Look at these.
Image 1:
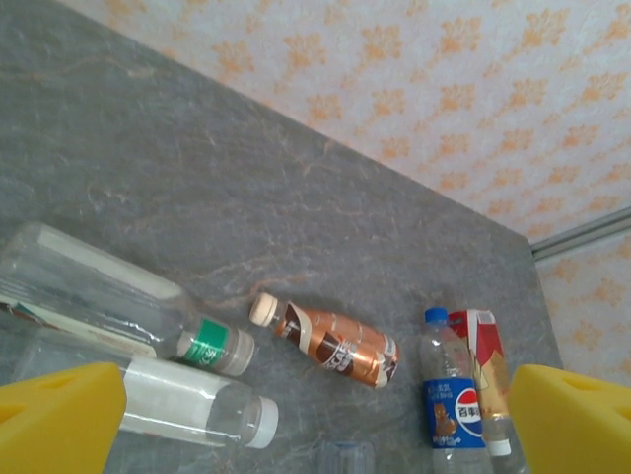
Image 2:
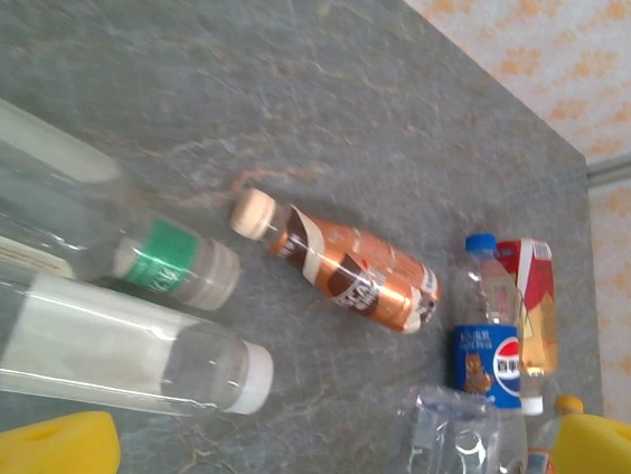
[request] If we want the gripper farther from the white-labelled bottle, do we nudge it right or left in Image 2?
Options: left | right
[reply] right
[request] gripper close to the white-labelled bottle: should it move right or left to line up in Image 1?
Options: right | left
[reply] left
